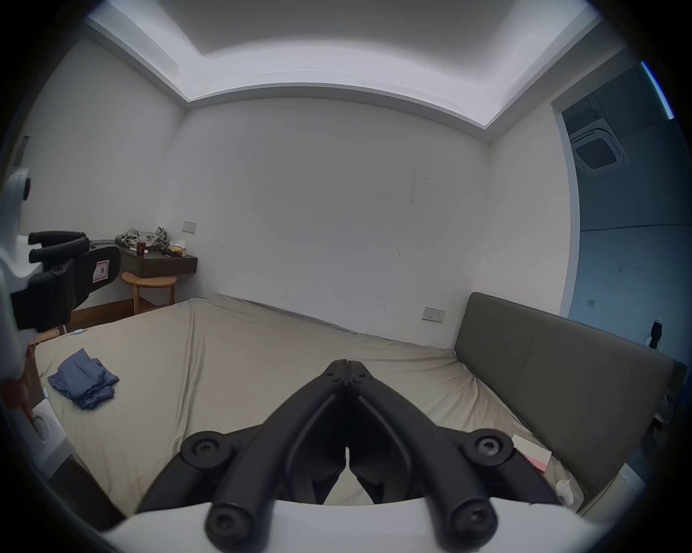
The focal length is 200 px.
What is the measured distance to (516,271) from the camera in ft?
3.239

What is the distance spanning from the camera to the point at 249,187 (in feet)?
4.700

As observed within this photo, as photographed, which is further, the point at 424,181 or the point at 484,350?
the point at 424,181

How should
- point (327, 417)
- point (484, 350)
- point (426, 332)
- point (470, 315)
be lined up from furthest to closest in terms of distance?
1. point (426, 332)
2. point (470, 315)
3. point (484, 350)
4. point (327, 417)

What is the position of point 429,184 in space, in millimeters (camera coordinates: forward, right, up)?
(1388, 640, 710)

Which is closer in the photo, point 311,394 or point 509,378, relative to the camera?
point 311,394

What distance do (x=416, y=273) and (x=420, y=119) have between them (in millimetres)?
1335

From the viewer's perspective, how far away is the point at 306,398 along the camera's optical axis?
0.238ft

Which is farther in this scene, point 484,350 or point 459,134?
point 459,134

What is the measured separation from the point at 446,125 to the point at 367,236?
127.4 centimetres

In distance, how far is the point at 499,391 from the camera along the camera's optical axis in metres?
0.779

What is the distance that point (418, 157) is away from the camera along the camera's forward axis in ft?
4.505

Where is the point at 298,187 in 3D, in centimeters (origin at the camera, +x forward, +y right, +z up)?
(142.3, -35.4, 67.1)

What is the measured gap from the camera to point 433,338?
148.2cm

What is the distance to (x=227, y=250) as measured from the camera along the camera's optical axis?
1.481 m

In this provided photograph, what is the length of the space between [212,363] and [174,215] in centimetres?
167.3

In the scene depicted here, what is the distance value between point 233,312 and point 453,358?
1578 millimetres

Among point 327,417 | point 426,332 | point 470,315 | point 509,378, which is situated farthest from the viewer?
point 426,332

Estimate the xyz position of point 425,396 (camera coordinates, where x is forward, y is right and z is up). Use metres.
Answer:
(0.786, 0.360, -0.540)

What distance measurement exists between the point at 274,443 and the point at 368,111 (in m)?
1.955

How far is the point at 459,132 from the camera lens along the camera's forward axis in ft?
4.388

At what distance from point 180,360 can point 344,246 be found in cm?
120.0

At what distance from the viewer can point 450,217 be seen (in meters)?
1.402
